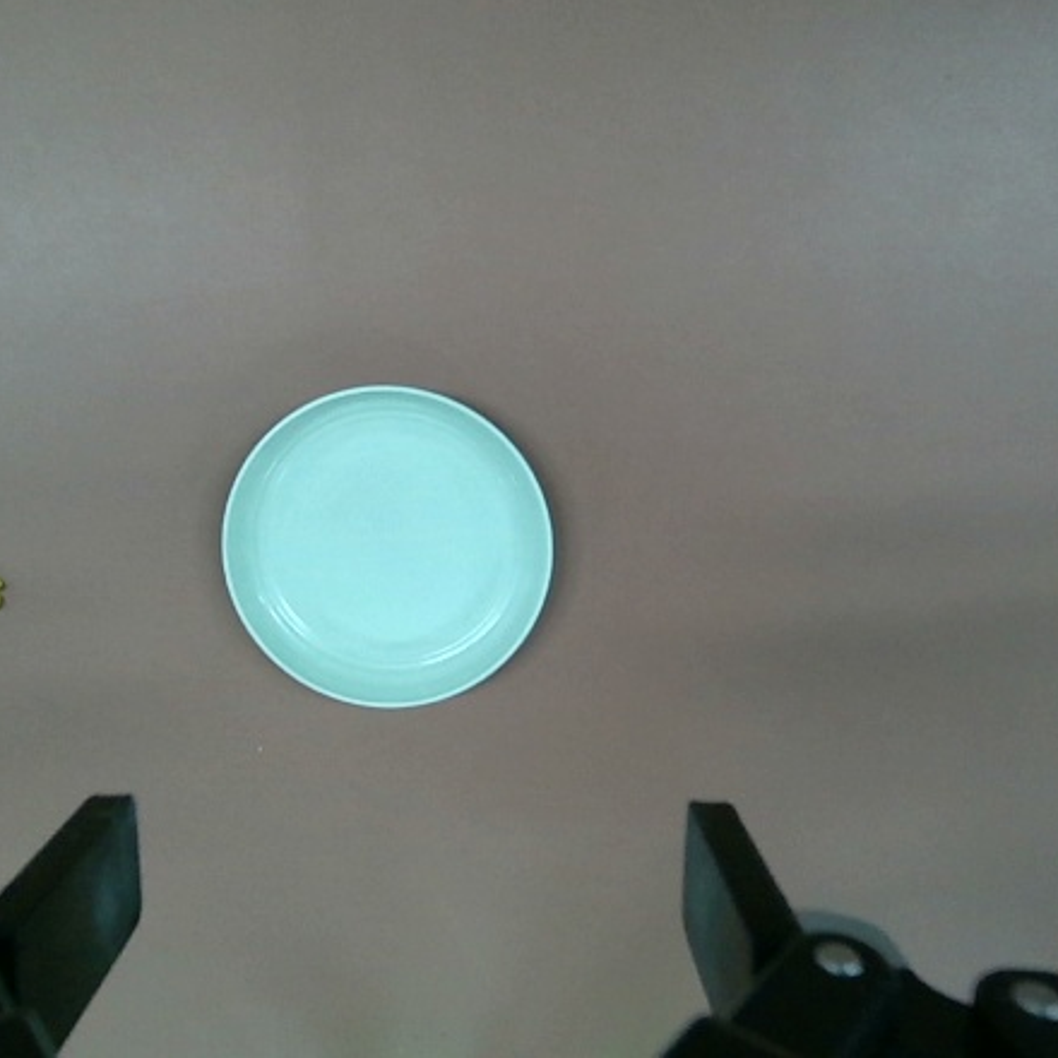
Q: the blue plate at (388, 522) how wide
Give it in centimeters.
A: 19.9 centimeters
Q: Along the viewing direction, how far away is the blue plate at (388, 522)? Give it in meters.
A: 0.576 meters
